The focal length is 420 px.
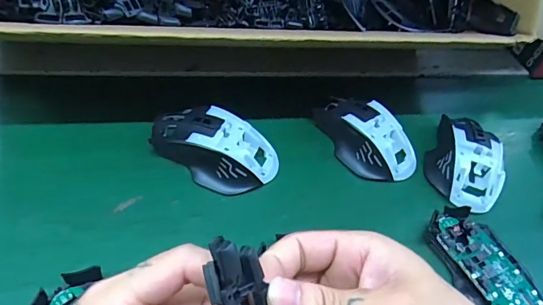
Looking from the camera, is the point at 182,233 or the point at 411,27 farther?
the point at 411,27

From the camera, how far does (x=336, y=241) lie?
0.706 feet

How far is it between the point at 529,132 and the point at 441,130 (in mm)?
117

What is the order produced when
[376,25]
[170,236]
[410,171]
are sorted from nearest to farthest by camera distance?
[170,236] → [410,171] → [376,25]

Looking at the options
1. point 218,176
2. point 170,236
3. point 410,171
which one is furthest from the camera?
point 410,171

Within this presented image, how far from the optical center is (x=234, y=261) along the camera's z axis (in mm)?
172

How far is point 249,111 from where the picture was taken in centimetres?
54.4

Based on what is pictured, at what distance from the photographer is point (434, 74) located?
536mm

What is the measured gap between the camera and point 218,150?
354mm

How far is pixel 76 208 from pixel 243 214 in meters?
0.132

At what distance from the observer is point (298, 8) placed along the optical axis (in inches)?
16.36

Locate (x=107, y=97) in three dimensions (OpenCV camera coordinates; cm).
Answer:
(-18.7, -6.3, 48.2)

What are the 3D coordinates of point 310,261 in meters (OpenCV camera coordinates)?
(0.020, 0.055, 0.215)

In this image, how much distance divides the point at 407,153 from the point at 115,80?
0.331m

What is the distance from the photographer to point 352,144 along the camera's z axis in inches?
15.87

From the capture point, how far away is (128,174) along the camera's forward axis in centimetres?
36.1

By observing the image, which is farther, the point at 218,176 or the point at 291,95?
the point at 291,95

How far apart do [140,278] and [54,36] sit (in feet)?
0.655

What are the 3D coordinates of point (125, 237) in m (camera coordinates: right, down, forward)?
(-0.111, 0.065, 0.322)

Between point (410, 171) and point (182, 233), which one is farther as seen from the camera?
point (410, 171)

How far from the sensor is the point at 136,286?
0.184 metres

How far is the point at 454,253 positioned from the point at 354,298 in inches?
7.81

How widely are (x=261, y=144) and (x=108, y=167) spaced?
135 mm
